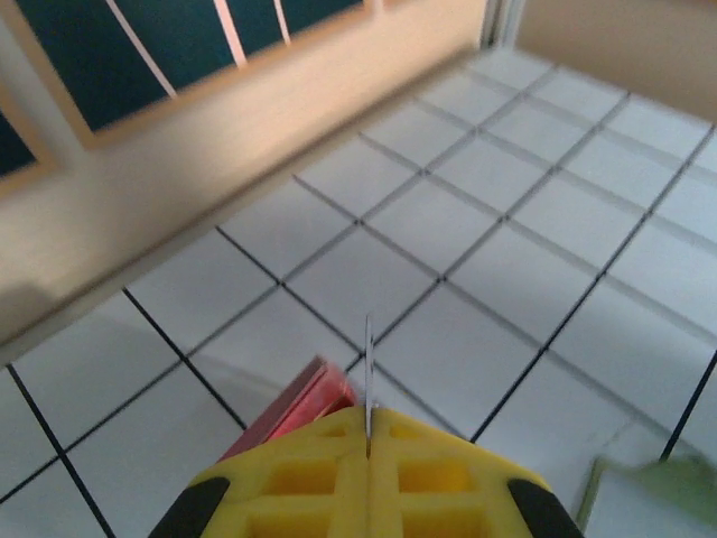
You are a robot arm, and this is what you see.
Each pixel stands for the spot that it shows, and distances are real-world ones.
[request] What distance separates pixel <329, 26> from pixel <300, 104>? A rough figure will do. Tell me briefly.
[reply] They're about 3 in apart.
[request] Which of these is closer to the viewer: pixel <580, 417> or pixel <329, 26>? Tell me briefly.
[reply] The closer one is pixel <580, 417>.
[request] How much is the distance from pixel <560, 130> to pixel <123, 246>? A rough figure will do. Tell me briefly.
[reply] Approximately 19 in.
[request] Looking at this photo, is pixel <300, 104> or pixel <433, 274> farther from where the picture was taken? Tell me briefly.
[reply] It's pixel <300, 104>.
[request] Need to know if pixel <123, 246> is further from the camera than pixel <560, 130>.
[reply] no
[request] Estimate depth: pixel <167, 93>. A rough figure will do. Tell me briefly.
[reply] Its depth is about 14 in.
